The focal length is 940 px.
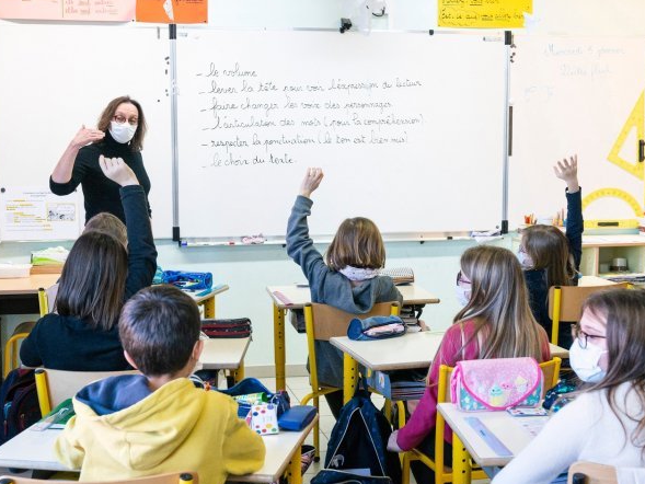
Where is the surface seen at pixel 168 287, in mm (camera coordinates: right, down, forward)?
(-370, 109, 2256)

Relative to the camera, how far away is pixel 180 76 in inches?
214

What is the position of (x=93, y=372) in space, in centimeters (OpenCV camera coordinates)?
(-65, 37, 267)

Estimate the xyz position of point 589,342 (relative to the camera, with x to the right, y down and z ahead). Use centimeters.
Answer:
(62, 23, 214)

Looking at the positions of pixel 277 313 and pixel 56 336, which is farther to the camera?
pixel 277 313

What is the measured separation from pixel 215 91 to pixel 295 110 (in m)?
0.48

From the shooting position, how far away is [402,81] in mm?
5663

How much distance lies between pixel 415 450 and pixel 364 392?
339mm

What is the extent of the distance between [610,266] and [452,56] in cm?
168

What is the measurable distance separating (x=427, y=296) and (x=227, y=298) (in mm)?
1647

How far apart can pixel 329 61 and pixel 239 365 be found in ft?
9.10

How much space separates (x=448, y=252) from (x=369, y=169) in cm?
74

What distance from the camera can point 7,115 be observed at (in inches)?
209

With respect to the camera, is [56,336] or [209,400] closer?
[209,400]

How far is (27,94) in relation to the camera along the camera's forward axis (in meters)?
5.33

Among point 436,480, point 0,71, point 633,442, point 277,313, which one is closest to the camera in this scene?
point 633,442

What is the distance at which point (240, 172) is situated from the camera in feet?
18.2

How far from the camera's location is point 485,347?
9.34 ft

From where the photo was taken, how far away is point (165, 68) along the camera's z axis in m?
5.42

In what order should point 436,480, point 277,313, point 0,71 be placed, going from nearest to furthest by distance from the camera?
point 436,480 < point 277,313 < point 0,71

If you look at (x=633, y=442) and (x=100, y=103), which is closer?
(x=633, y=442)

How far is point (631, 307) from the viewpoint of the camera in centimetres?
196

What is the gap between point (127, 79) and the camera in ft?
17.7
